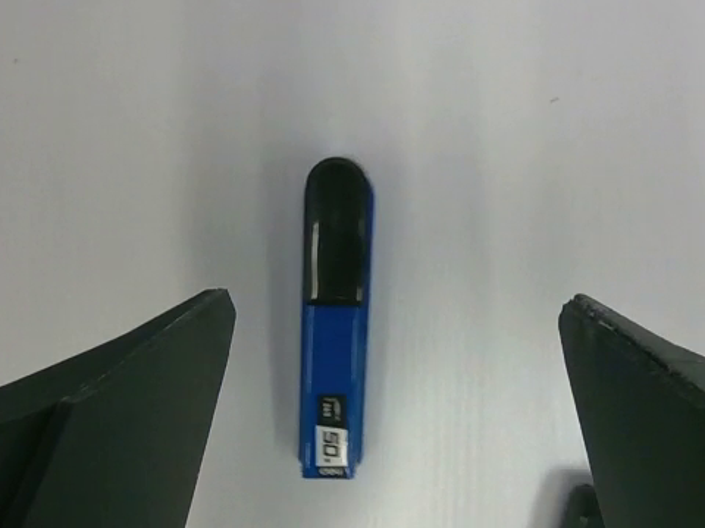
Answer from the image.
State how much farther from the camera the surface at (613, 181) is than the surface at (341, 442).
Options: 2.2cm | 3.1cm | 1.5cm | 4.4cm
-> 4.4cm
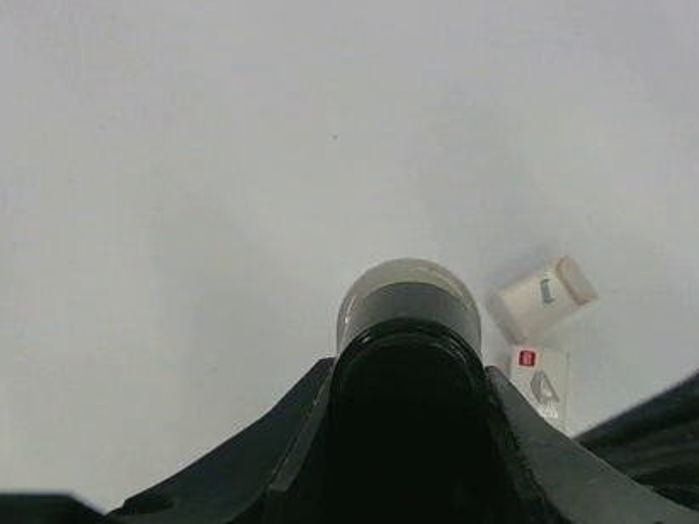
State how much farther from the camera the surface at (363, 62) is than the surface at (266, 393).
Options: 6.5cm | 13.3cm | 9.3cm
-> 9.3cm
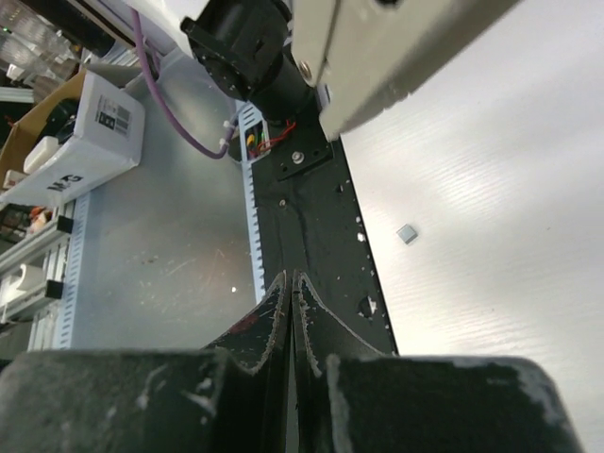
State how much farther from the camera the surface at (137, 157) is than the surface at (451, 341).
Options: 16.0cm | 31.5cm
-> 31.5cm
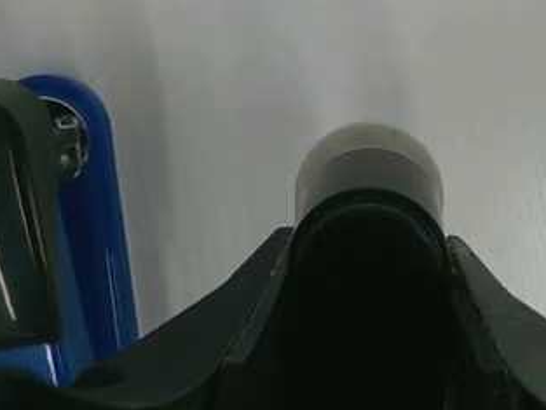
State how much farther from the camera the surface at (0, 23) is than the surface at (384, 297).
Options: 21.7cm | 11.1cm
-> 11.1cm
